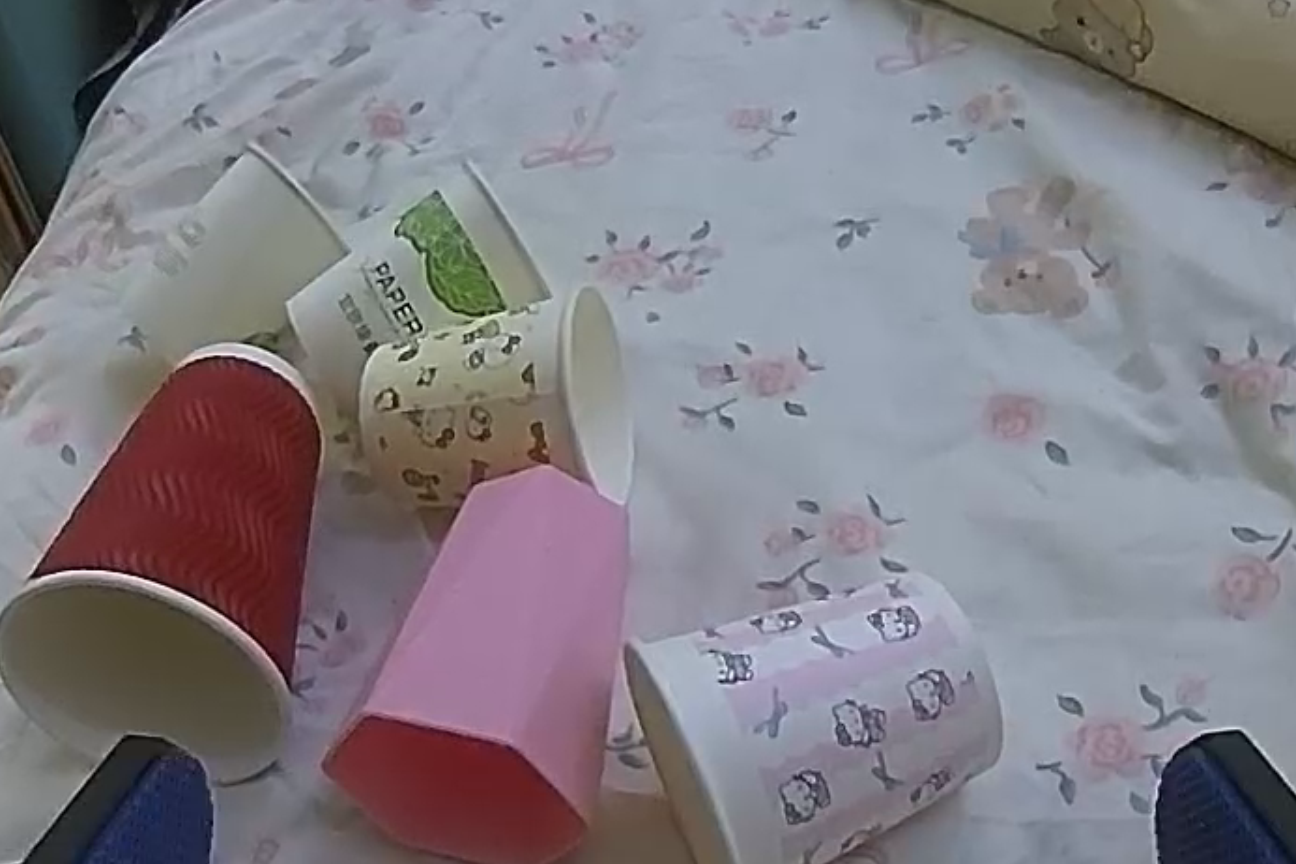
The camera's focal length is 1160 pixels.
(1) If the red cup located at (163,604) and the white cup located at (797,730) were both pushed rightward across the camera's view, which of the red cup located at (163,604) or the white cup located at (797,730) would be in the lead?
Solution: The white cup
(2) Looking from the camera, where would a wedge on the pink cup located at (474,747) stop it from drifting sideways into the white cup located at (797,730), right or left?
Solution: Right
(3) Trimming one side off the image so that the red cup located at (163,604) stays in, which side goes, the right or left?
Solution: Right
